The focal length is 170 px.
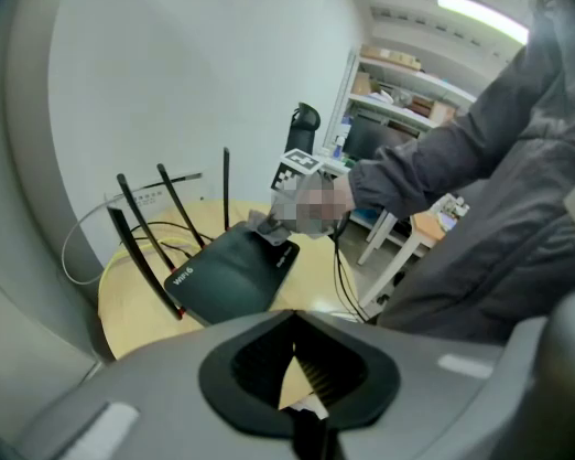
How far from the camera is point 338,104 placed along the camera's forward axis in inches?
58.14

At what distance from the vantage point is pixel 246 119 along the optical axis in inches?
22.41

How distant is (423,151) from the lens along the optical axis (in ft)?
0.609

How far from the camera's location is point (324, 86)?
1.150m

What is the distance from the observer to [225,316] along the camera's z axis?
22.3 cm

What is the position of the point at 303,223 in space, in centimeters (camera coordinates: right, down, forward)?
(3.0, -1.3, 31.1)

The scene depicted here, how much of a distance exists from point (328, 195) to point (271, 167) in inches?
25.46

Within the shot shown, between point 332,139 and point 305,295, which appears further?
point 332,139

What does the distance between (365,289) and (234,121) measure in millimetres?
1473

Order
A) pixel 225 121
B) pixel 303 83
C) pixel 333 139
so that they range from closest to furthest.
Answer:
1. pixel 225 121
2. pixel 303 83
3. pixel 333 139

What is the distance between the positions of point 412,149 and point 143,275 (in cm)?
39.0

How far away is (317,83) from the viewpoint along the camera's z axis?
1047 mm

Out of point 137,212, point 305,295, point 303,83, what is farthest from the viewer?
point 303,83

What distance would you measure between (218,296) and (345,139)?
163.3 cm

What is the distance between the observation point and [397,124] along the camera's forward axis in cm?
171.2

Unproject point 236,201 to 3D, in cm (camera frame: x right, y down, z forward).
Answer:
(-18.5, -10.4, 58.3)

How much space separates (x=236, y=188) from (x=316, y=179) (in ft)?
1.718

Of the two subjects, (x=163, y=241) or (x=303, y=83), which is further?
(x=303, y=83)

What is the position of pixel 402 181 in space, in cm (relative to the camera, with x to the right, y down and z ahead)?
(16.9, -7.3, 21.2)

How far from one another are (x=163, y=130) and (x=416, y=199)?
1.963 ft

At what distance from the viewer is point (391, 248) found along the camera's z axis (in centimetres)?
190.0

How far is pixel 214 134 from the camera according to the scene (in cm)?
49.8

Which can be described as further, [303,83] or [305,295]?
[303,83]
